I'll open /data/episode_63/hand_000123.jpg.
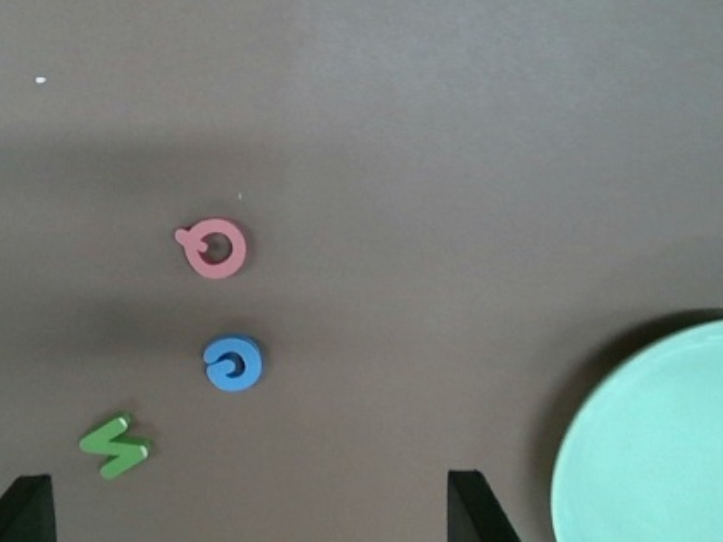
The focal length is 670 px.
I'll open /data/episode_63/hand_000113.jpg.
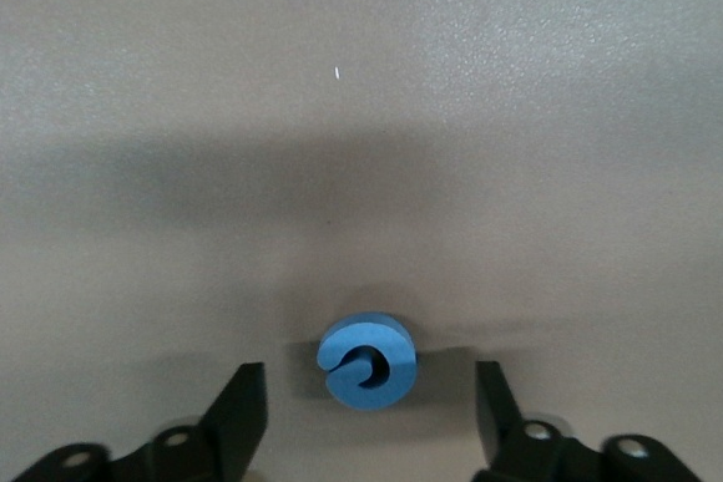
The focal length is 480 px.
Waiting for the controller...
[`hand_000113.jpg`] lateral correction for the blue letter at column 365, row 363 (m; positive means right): -0.001
